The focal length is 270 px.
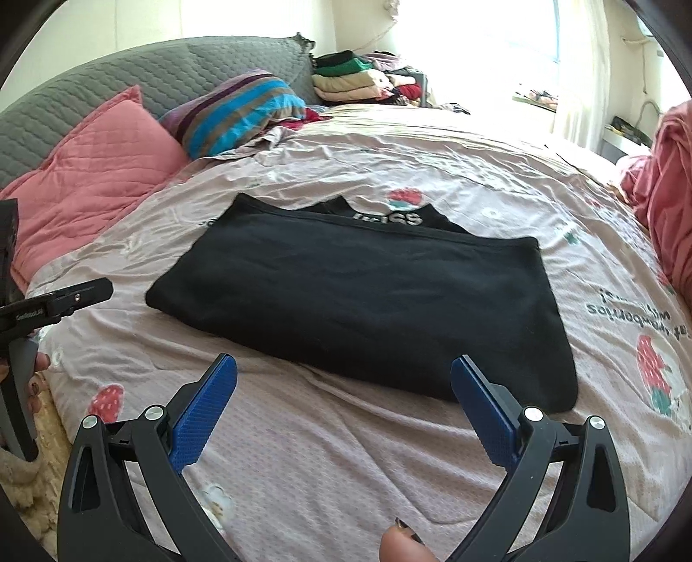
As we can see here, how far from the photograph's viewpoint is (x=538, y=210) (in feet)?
1.204

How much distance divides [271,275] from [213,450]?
16.3 cm

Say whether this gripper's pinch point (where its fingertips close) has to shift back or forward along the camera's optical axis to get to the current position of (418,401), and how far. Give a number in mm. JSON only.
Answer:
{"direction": "forward", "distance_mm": 37}

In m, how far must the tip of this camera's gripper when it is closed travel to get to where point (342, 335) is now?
0.065

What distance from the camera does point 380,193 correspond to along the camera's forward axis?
421mm

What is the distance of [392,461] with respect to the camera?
137mm

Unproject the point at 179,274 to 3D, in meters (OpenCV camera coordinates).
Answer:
(-0.182, -0.010, 0.254)

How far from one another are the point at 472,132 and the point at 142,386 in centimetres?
121.4

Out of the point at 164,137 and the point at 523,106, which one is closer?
the point at 164,137

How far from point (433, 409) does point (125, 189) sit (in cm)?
82.9

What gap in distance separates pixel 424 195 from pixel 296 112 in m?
0.809

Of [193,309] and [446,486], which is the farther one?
[193,309]

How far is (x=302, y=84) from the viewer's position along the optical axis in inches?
54.55

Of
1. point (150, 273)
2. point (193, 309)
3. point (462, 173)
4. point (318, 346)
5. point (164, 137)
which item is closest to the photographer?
point (318, 346)

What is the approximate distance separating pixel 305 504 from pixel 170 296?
0.230 m

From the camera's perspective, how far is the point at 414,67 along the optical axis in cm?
190.1

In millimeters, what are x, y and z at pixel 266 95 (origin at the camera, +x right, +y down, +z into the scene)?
(-285, -689, 763)

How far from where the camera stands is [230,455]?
0.468 feet

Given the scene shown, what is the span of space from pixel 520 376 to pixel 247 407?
0.685 feet

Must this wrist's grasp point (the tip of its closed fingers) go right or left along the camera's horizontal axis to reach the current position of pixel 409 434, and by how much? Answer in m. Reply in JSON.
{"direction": "right", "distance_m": 0.042}

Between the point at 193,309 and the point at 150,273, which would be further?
the point at 150,273

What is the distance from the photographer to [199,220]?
407 millimetres

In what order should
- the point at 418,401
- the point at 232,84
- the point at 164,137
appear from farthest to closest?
1. the point at 232,84
2. the point at 164,137
3. the point at 418,401

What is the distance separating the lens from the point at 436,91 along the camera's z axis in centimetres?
199.7

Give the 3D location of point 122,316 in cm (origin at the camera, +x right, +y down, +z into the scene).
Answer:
(-27.2, 4.0, 24.0)

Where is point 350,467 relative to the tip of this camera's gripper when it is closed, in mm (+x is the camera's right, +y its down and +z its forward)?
(3, 78, 8)

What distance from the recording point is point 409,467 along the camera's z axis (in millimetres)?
133
